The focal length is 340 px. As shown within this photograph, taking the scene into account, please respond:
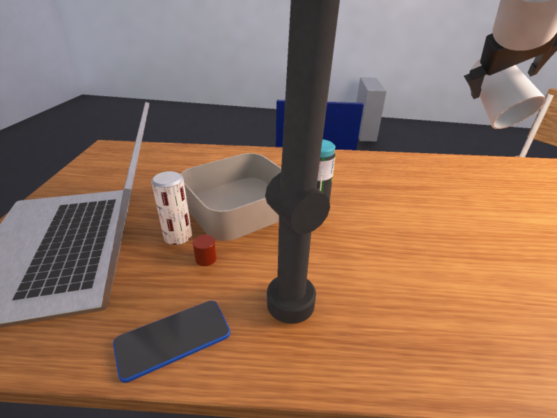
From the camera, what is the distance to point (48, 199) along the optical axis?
2.429ft

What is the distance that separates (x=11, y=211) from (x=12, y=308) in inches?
11.51

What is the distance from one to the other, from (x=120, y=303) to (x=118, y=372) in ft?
0.401

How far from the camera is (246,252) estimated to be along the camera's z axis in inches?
24.79

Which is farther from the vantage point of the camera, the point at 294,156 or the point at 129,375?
the point at 129,375

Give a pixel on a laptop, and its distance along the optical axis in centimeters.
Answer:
(63, 251), 60.2 centimeters

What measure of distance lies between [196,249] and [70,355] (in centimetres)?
22.6

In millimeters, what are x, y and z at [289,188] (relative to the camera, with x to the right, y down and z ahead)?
(13, -24, 389)

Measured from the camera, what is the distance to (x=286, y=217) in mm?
394

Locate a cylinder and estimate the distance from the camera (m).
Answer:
[205,250], 0.577 m

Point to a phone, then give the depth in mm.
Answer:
(168, 340), 467 mm

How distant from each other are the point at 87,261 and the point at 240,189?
35.4 cm

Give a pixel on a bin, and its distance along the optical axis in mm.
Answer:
(230,193), 794 mm

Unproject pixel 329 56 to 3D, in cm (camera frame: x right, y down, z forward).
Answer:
(4.8, -14.2, 31.7)

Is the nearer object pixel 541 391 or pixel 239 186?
pixel 541 391

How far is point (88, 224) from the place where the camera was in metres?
0.668

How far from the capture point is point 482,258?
62.9cm

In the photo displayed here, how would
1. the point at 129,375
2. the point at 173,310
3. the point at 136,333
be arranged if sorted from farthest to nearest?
the point at 173,310 → the point at 136,333 → the point at 129,375

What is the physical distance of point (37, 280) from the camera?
1.794 feet

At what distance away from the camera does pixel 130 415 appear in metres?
1.216

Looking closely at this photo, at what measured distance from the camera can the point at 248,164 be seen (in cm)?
83.5
